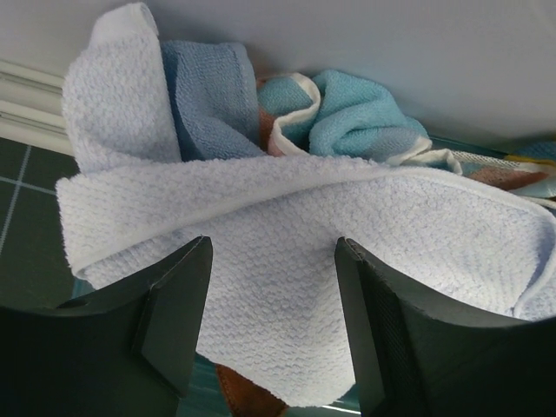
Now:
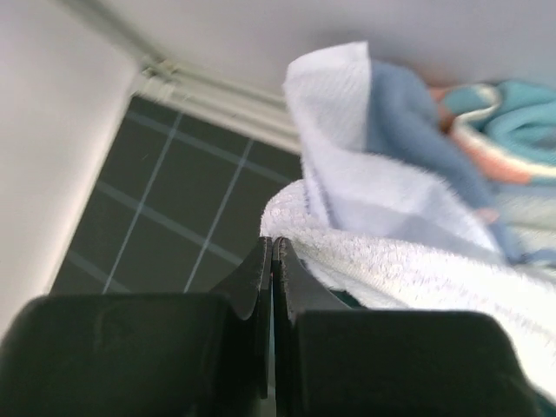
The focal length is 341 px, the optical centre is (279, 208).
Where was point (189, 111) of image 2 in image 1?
out of view
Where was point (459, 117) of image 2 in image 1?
[277, 120]
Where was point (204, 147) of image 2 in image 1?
out of view
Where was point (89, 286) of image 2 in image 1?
out of view
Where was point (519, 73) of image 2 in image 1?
[338, 61]
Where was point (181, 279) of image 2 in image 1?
out of view
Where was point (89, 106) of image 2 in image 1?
out of view
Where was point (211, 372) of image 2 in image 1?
on the gripper
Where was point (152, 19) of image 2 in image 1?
out of view
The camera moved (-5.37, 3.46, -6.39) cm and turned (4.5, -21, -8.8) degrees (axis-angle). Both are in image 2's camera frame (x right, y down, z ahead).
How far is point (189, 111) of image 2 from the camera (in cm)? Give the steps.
Match in image 1: out of view, so can't triangulate
Depth ≈ 42.9 cm
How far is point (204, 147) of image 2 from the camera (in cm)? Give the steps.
Match in image 1: out of view, so can't triangulate
Depth ≈ 41.6 cm
